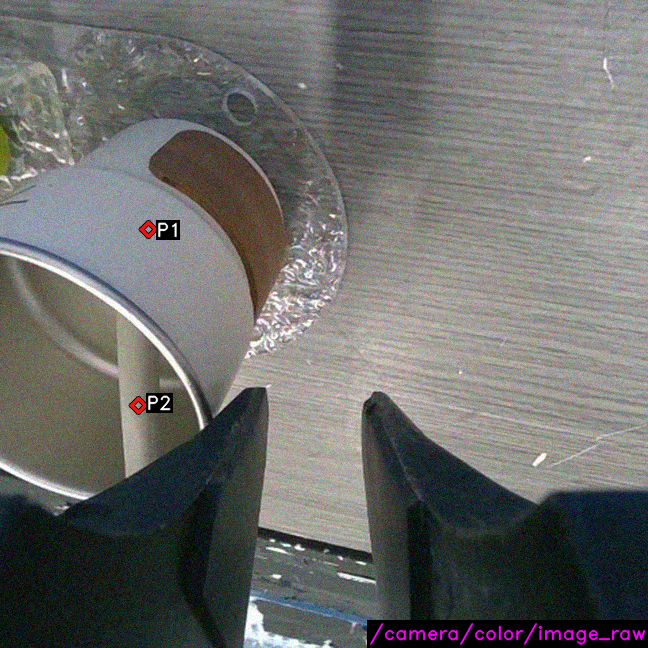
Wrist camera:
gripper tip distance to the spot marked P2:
43 millimeters.
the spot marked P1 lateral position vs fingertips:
32 millimeters to the left.
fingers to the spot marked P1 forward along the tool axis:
9 millimeters.
